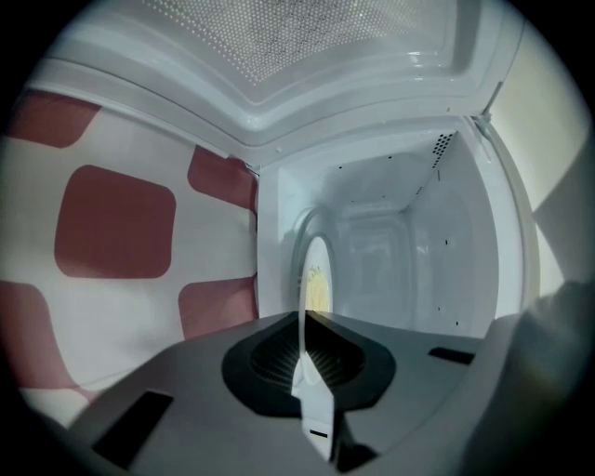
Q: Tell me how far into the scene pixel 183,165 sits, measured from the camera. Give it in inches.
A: Estimated at 3.5 in.
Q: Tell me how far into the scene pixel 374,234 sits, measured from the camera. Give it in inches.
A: Estimated at 12.2 in.
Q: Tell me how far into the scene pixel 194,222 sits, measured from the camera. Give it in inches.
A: Estimated at 3.8 in.
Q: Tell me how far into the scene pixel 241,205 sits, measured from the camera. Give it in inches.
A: Estimated at 5.5 in.
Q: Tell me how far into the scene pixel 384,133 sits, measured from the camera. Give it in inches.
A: Estimated at 3.4 in.
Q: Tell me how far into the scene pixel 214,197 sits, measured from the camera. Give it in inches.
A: Estimated at 4.5 in.
